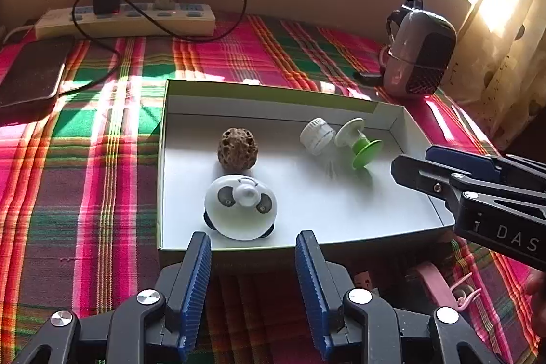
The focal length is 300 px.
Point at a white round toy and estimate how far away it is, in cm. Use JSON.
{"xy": [240, 207], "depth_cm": 17.4}
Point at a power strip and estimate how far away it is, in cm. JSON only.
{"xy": [194, 20], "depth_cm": 35.7}
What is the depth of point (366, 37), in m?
0.569
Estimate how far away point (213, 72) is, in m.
0.310
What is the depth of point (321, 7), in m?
0.508
